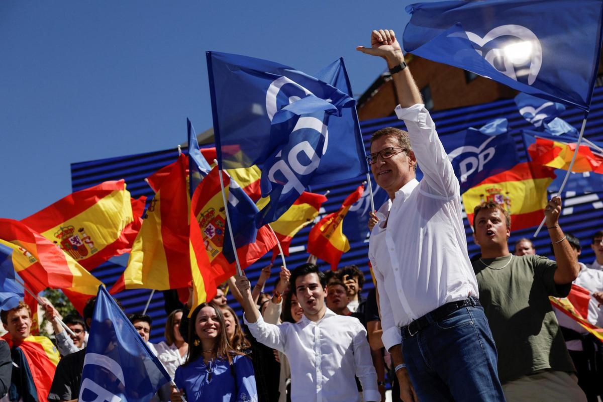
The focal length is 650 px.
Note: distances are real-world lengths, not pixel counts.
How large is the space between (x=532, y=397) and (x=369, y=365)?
4.96 ft

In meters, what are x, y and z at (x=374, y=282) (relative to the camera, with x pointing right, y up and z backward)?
(0.74, -0.83, -6.65)

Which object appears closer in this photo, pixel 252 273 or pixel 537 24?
pixel 537 24

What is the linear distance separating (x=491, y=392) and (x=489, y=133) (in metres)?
7.59

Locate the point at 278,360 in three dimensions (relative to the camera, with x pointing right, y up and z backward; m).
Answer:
(-0.26, -1.76, -7.22)

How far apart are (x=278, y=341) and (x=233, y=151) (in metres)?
1.76

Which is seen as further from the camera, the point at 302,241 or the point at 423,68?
the point at 423,68

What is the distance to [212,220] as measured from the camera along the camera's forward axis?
7352 millimetres

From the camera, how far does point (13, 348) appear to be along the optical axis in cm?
689

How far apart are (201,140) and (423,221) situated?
580 inches

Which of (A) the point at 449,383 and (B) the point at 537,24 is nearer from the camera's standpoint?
(A) the point at 449,383

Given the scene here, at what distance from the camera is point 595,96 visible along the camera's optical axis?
14680mm

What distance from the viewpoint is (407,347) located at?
3.32 meters

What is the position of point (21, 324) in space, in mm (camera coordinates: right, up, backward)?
(-3062, -1356, -7164)

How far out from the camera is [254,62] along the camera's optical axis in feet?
19.9

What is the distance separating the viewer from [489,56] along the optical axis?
4.59 m

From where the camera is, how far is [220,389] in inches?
224

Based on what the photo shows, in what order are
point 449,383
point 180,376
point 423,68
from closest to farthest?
1. point 449,383
2. point 180,376
3. point 423,68

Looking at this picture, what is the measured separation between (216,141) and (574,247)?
14.9ft

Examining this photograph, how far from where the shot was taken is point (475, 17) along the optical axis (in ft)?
15.4

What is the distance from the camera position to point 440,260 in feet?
10.7

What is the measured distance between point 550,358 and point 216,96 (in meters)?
3.63

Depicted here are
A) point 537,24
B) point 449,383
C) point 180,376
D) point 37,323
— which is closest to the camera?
point 449,383
